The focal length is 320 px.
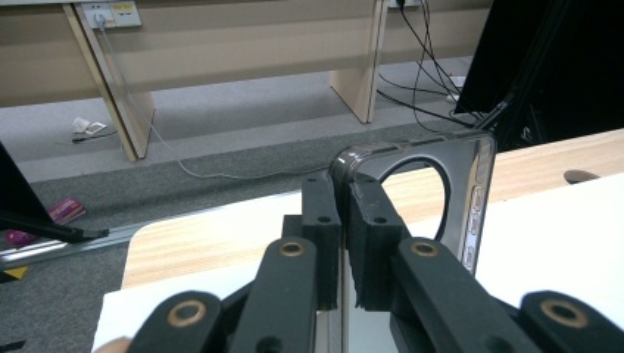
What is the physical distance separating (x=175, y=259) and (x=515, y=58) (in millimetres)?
1452

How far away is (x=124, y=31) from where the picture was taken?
1218mm

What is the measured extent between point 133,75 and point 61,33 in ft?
0.86

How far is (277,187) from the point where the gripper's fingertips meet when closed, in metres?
1.28

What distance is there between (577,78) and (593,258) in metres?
1.18

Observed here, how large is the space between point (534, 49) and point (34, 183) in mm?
2142

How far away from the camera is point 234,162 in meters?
1.53

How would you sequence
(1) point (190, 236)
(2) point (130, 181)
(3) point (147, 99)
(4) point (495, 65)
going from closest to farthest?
1. (1) point (190, 236)
2. (4) point (495, 65)
3. (2) point (130, 181)
4. (3) point (147, 99)

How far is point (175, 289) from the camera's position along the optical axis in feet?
0.88

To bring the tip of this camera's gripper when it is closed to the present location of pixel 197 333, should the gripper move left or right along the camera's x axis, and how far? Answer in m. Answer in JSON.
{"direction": "left", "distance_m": 0.029}

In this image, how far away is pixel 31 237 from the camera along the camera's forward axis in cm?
110.8

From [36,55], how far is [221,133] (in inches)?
31.82

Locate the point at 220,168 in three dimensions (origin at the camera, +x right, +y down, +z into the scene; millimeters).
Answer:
(-421, -37, 1489)

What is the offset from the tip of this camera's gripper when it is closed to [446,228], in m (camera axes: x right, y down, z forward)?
(0.062, 0.022, 0.058)

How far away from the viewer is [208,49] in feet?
4.42

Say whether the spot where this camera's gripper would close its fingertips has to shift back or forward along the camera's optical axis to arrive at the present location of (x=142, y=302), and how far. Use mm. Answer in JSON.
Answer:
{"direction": "forward", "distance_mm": 145}

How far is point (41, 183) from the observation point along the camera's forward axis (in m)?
1.40

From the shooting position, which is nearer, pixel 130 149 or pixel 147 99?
pixel 130 149

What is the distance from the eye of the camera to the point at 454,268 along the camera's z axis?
0.210 ft

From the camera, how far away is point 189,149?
162.3 centimetres

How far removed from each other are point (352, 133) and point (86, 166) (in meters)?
1.32

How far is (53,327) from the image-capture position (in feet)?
2.97

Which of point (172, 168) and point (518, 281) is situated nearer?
point (518, 281)

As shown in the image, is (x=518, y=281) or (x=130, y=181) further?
(x=130, y=181)

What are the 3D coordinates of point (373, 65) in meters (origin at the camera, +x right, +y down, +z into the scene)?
(0.311, -0.548, 1.571)

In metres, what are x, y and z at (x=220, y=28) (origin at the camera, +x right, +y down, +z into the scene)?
(-0.372, -0.609, 1.306)

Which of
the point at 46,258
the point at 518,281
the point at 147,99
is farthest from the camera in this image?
the point at 147,99
